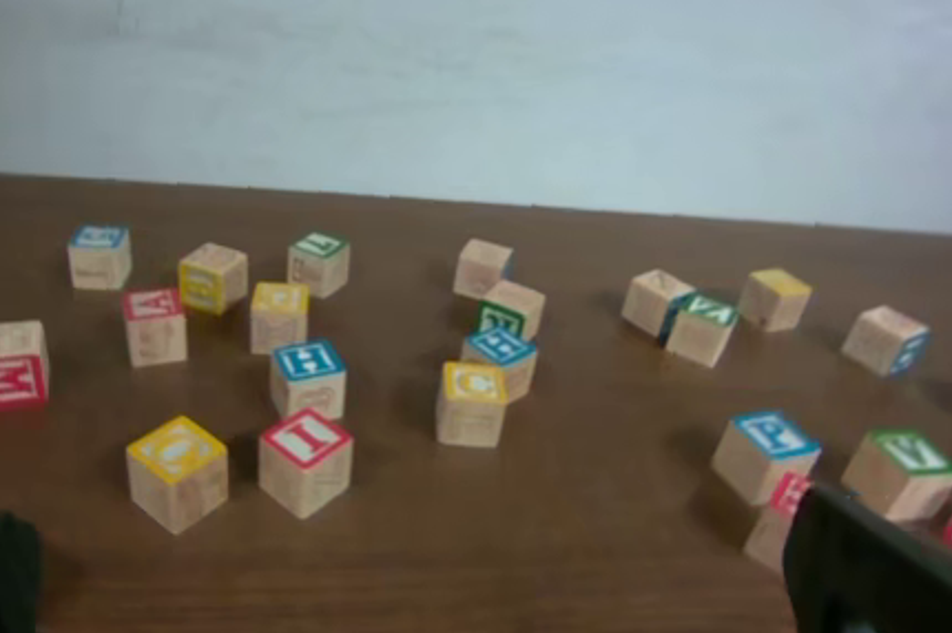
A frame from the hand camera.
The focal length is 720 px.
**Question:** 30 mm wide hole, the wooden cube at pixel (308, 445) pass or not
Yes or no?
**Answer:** No

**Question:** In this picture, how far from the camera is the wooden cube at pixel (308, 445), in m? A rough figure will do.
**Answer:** 0.31

